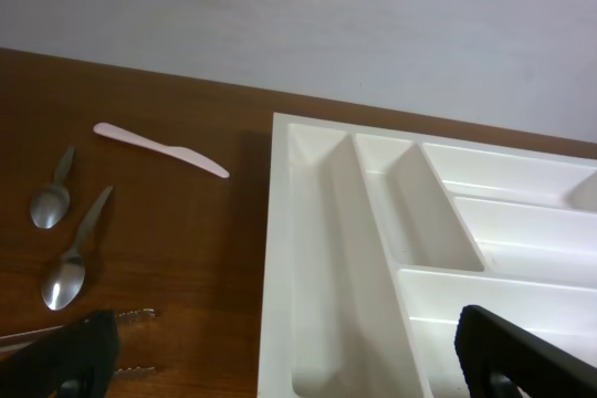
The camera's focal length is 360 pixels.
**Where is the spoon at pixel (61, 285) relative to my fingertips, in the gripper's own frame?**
The gripper should go 16.0cm to the left, 9.2cm down and 12.7cm forward.

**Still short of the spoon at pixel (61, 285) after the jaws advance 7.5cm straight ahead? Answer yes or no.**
Yes

